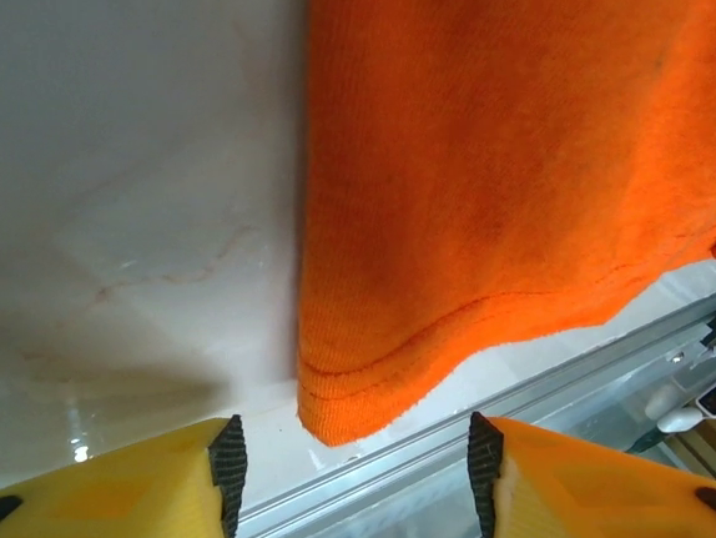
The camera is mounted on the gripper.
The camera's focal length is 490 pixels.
Operator: How far does pixel (159,10) sit from pixel (554,242)? Give it in mm. Leave out the unit.
Robot: 87
Operator: Give the 3D distance separating pixel (261,241) and pixel (334,519). Give it in mm. Leave out the unit.
Robot: 156
Operator: How far do you reckon pixel (635,35) is from pixel (608,333)? Give it in mm. Leave out the unit.
Robot: 164
Operator: Camera-to-pixel (608,333) range? Give it in mm. Leave out the unit.
Robot: 213
Operator: What's the distance from my viewpoint to pixel (241,331)? Give it in mm. Leave out the unit.
Robot: 82
Operator: Give the depth of pixel (554,242) relative to the camera. Give it in mm. Leave out the unit.
Robot: 104
